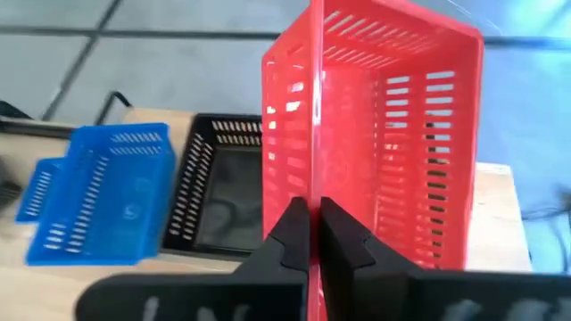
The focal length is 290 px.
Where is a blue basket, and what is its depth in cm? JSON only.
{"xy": [103, 215], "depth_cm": 33.8}
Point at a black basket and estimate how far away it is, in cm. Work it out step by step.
Location: (212, 230)
Edges: (211, 257), (215, 115)
Size in pixels = sqrt((215 - 211)**2 + (257 - 115)**2) = 142 px
Actual size ~ 16.0 cm
Depth = focal length * actual size / size in pixels = 290 * 16.0 / 142 = 32.7 cm
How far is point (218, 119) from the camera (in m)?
0.343
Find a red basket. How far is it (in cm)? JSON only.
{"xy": [371, 66], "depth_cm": 19.9}
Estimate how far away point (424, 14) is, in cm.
14.6
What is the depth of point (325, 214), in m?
0.087
